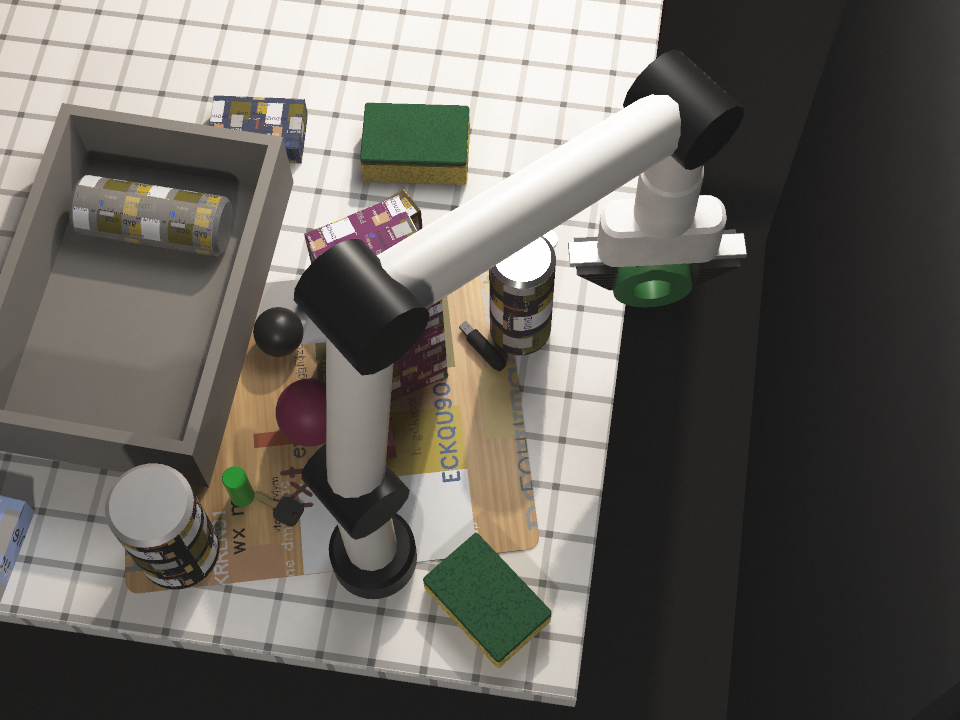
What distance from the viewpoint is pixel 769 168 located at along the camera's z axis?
93.34 inches

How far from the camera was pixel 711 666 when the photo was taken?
2.043 meters

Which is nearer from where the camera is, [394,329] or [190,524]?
[394,329]

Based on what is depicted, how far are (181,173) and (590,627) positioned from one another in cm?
98.7

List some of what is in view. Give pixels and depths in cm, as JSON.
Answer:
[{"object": "plug", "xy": [483, 347], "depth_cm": 127.4}]

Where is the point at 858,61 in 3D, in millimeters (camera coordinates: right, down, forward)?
(413, -326, 1623)

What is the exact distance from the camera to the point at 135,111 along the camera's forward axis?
1396mm

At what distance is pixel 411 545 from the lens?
3.873 feet

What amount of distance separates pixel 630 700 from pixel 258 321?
0.992 m

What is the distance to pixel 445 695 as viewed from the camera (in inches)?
79.96

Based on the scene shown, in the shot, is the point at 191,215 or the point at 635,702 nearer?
the point at 191,215

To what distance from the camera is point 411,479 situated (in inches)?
48.80

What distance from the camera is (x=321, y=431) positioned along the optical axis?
1.214 m

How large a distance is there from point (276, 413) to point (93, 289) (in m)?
0.222

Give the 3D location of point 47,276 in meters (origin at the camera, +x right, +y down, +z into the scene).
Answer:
(-0.382, -0.074, 1.314)

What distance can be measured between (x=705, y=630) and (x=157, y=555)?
1124 mm

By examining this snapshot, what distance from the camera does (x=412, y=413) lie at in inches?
49.77

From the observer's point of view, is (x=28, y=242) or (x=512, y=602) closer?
(x=512, y=602)
